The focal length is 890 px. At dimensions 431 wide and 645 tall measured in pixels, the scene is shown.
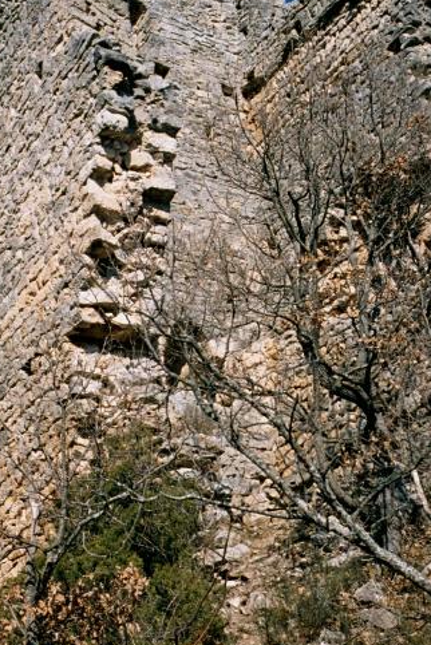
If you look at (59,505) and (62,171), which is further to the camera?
(62,171)

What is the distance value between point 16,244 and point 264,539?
4187 mm

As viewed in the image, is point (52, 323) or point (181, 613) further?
point (52, 323)

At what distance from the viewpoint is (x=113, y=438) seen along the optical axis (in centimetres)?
773

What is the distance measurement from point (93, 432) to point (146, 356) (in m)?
0.95

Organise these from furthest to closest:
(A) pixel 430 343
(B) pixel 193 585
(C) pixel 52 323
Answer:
1. (C) pixel 52 323
2. (B) pixel 193 585
3. (A) pixel 430 343

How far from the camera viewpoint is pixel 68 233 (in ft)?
28.2

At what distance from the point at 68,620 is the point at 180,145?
922cm

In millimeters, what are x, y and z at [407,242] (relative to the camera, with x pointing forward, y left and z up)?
(8737, -1896, 784)

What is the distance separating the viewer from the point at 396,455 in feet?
21.8

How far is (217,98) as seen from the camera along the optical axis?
14.9 m

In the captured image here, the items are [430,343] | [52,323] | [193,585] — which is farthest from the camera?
[52,323]

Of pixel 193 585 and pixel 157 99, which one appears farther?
pixel 157 99

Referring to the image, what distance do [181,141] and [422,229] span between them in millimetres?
5961

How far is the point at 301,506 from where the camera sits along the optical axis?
4878 mm

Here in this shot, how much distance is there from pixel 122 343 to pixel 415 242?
10.1ft

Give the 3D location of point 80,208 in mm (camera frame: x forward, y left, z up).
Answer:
(8425, 1222, 1042)

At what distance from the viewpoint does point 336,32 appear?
11.9 meters

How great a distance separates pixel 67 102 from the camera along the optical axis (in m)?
9.43

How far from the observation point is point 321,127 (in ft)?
30.9

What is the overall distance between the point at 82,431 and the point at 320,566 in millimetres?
2428

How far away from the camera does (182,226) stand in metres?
12.2

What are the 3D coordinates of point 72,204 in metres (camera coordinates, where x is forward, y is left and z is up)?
(8.60, 1.32, 1.10)
